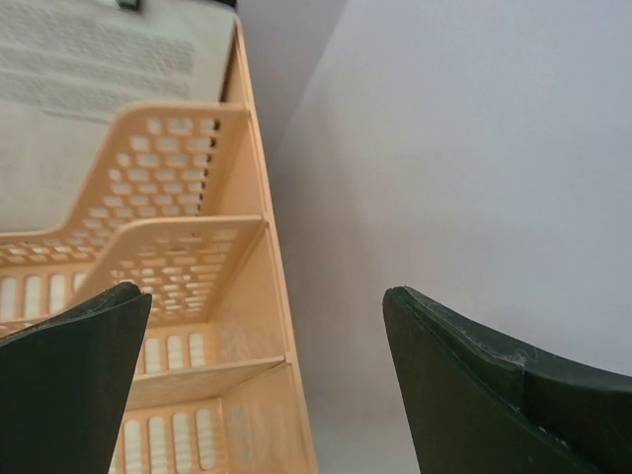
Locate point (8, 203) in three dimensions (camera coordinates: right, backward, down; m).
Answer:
(-0.306, -0.394, -0.033)

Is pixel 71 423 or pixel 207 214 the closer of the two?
pixel 71 423

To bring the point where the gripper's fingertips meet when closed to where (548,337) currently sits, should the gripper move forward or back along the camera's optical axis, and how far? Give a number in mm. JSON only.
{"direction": "forward", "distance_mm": 57}

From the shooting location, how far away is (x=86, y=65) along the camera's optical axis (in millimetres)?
302

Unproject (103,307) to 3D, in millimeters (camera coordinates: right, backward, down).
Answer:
(-55, -106, 18)

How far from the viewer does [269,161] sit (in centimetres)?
54.7

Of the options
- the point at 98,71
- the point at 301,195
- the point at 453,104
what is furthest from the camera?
the point at 301,195

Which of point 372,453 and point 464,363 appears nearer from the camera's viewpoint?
point 464,363

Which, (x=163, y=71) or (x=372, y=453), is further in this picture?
(x=372, y=453)

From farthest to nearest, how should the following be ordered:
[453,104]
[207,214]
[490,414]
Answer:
[207,214] → [453,104] → [490,414]

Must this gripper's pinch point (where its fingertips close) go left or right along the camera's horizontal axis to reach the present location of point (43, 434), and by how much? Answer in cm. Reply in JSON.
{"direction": "left", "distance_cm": 3.3}

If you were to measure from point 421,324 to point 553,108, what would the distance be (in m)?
0.14

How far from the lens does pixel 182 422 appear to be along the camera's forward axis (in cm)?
43.0

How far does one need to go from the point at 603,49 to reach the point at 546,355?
15.0cm

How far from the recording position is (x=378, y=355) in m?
0.34

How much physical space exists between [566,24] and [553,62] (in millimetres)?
15

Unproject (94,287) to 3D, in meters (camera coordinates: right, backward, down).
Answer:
(-0.158, -0.289, 0.036)

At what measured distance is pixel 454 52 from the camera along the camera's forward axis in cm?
25.2

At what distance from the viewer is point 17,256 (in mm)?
407

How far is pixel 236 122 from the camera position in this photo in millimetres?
286

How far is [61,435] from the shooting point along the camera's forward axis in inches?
3.25

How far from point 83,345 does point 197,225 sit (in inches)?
5.86

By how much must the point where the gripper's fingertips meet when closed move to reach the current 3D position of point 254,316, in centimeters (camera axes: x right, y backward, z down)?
(-2.5, -14.5, 3.7)

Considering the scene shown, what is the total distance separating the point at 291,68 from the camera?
0.41 m

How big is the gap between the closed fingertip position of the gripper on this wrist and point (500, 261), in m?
0.14

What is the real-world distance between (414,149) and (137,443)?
0.38 metres

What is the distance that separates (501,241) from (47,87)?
1.097 ft
